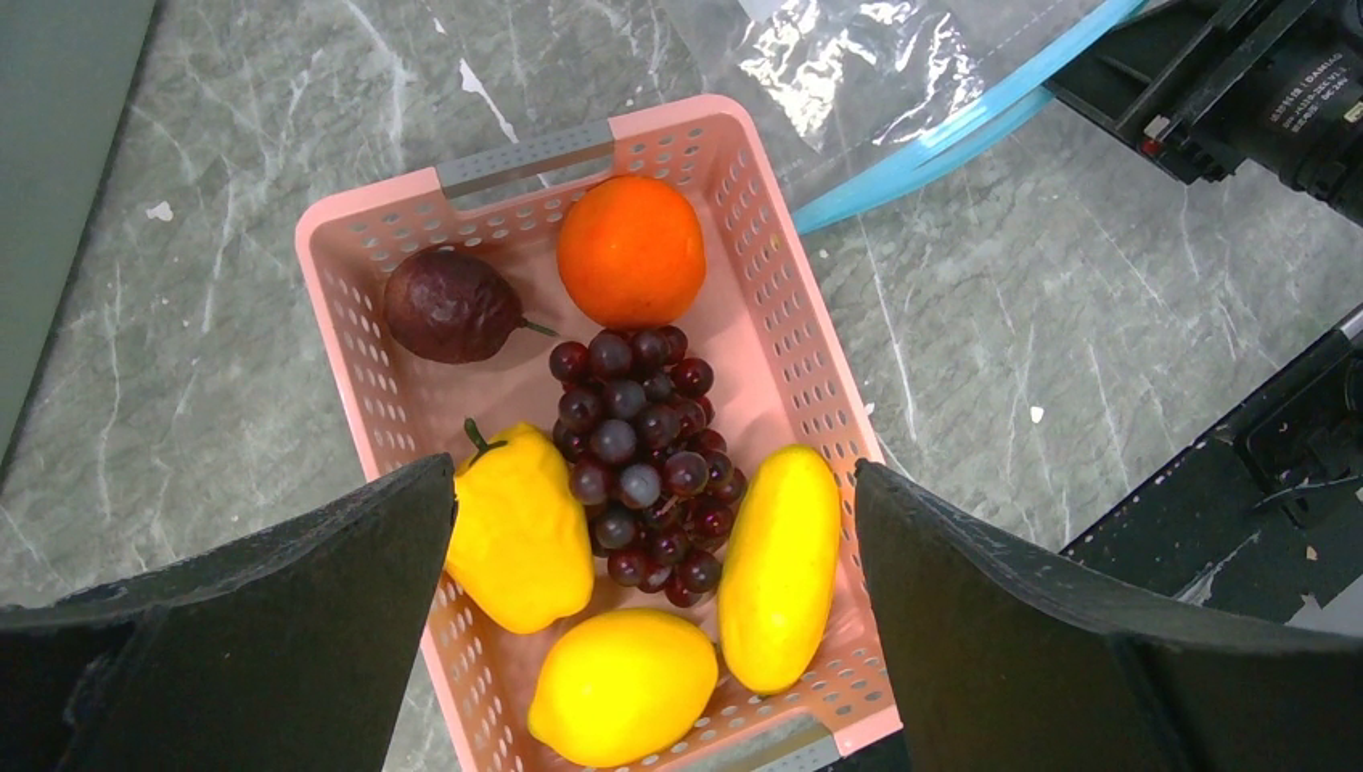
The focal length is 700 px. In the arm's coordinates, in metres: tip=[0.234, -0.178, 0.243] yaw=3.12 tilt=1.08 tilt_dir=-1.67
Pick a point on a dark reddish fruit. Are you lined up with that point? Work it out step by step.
Dark reddish fruit: pixel (452, 304)
Where the gripper would land if lowered vertically: (609, 497)
Offset right in the image ≈ -0.076 m
Offset up in the image ≈ 0.088 m
Image right, in the arm's axes = (cos(yaw), sin(yaw)) = (cos(3.12), sin(3.12)) = (-1.000, 0.022)
Image up, in the arm's axes = (-sin(yaw), cos(yaw)) = (-0.022, -1.000)
Move = offset right * image right + offset up * image up = -0.076 * (-1.000, 0.022) + 0.088 * (-0.022, -1.000) = (0.074, -0.090) m
Target = tip + move = (0.234, -0.178) + (0.074, -0.090) = (0.308, -0.268) m
Length of the move = sqrt(0.074^2 + (-0.090)^2) = 0.117 m
Lined up (within 0.02 m)? 0.117 >= 0.02, so no
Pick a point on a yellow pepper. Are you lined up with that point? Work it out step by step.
Yellow pepper: pixel (518, 558)
Where the gripper would land if lowered vertically: (609, 497)
Offset right in the image ≈ -0.038 m
Offset up in the image ≈ -0.027 m
Image right, in the arm's axes = (cos(yaw), sin(yaw)) = (cos(3.12), sin(3.12)) = (-1.000, 0.022)
Image up, in the arm's axes = (-sin(yaw), cos(yaw)) = (-0.022, -1.000)
Move = offset right * image right + offset up * image up = -0.038 * (-1.000, 0.022) + (-0.027) * (-0.022, -1.000) = (0.039, 0.026) m
Target = tip + move = (0.234, -0.178) + (0.039, 0.026) = (0.273, -0.152) m
Length of the move = sqrt(0.039^2 + 0.026^2) = 0.047 m
Lined up (within 0.02 m)? 0.047 >= 0.02, so no
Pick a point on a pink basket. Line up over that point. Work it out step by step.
Pink basket: pixel (759, 328)
Where the gripper would land if lowered vertically: (609, 497)
Offset right in the image ≈ 0.083 m
Offset up in the image ≈ 0.097 m
Image right, in the arm's axes = (cos(yaw), sin(yaw)) = (cos(3.12), sin(3.12)) = (-1.000, 0.022)
Image up, in the arm's axes = (-sin(yaw), cos(yaw)) = (-0.022, -1.000)
Move = offset right * image right + offset up * image up = 0.083 * (-1.000, 0.022) + 0.097 * (-0.022, -1.000) = (-0.085, -0.095) m
Target = tip + move = (0.234, -0.178) + (-0.085, -0.095) = (0.149, -0.273) m
Length of the move = sqrt((-0.085)^2 + (-0.095)^2) = 0.127 m
Lined up before moving (within 0.02 m)? 0.127 >= 0.02, so no
